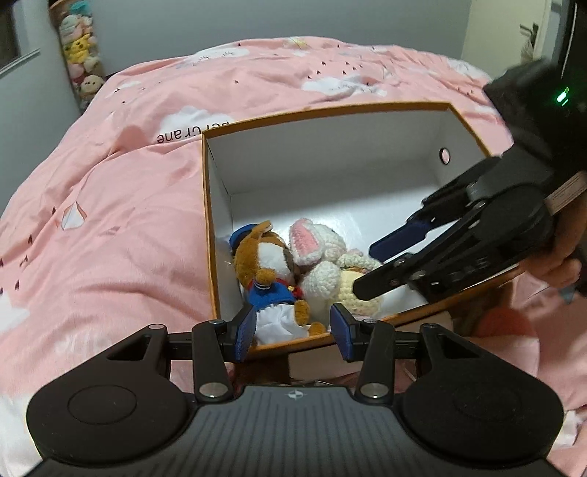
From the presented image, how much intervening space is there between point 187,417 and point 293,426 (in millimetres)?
23

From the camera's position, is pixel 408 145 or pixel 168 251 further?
pixel 408 145

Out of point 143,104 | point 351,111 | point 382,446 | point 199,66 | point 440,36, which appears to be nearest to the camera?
point 382,446

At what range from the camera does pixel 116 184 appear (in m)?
0.320

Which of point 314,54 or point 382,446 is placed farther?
point 314,54

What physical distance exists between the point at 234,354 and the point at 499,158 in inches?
8.57

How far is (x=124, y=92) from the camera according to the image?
661 mm

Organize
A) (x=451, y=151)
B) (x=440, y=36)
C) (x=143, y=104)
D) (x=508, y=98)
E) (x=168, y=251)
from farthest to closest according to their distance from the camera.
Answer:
1. (x=440, y=36)
2. (x=143, y=104)
3. (x=451, y=151)
4. (x=168, y=251)
5. (x=508, y=98)

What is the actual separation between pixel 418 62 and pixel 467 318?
1087mm

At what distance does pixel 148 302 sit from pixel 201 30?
2.015 meters

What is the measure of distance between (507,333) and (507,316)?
1.9 cm

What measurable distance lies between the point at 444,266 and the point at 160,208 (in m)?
0.258

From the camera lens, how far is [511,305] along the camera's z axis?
23.5 centimetres

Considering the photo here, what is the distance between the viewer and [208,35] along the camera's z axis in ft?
4.686

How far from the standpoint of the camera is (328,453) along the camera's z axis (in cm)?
3.9

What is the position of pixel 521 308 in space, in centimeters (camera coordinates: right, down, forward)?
(25.6, 7.2, 22.3)

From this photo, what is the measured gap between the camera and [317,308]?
222 millimetres

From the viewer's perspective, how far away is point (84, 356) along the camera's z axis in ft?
0.424

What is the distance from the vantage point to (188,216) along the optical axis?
0.846ft

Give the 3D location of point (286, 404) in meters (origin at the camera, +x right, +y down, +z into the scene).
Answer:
(-0.002, 0.036, 0.054)

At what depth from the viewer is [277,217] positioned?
1.102 ft

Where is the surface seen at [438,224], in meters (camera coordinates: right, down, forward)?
(0.121, -0.016, 0.206)

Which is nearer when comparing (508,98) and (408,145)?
(508,98)
